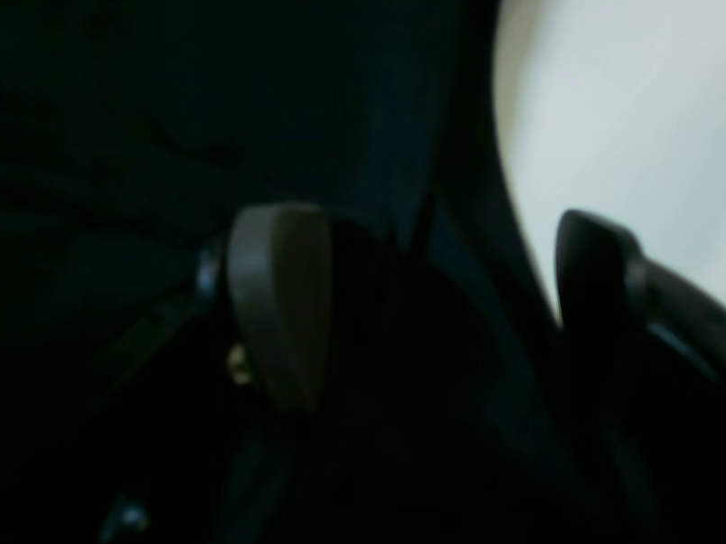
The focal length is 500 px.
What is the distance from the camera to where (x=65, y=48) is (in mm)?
119

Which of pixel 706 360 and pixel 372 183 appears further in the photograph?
pixel 372 183

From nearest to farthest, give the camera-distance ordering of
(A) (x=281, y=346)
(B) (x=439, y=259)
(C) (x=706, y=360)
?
(C) (x=706, y=360), (A) (x=281, y=346), (B) (x=439, y=259)

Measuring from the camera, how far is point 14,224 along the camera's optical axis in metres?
0.120

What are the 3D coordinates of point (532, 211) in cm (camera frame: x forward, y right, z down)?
(11.1, 4.0, -1.4)

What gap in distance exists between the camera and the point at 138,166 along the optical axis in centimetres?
11.9

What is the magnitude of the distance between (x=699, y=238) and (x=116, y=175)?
14.1 centimetres

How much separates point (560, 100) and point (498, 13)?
26mm

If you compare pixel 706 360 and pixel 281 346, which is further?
pixel 281 346

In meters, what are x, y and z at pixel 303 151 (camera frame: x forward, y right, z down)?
(0.120, -0.013, -0.028)

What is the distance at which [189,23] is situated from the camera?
0.119 m

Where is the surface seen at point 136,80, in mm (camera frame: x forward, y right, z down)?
(120, -49, -42)

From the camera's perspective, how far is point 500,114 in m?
0.115

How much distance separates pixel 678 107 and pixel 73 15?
0.471ft

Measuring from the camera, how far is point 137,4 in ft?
0.390

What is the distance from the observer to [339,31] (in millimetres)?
118

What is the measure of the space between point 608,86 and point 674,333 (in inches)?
3.15

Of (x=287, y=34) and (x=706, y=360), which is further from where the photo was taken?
(x=287, y=34)

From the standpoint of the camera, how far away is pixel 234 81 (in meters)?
0.120

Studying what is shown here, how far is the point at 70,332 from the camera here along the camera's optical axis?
11.6cm

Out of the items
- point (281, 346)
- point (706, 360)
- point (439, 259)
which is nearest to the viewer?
point (706, 360)

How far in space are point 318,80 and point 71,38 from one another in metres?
0.053

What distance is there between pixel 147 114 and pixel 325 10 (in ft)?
0.152
